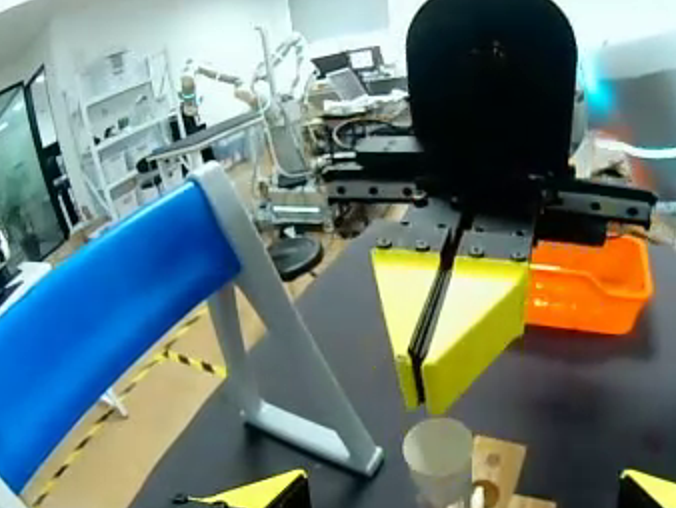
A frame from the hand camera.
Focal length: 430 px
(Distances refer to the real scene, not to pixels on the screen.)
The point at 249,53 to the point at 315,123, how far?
392.1 cm
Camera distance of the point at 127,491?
129.9 cm
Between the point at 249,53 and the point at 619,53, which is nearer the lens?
the point at 619,53
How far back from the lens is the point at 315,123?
231.9 cm
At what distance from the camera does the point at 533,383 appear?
38.1 cm
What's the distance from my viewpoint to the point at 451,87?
15.5 cm
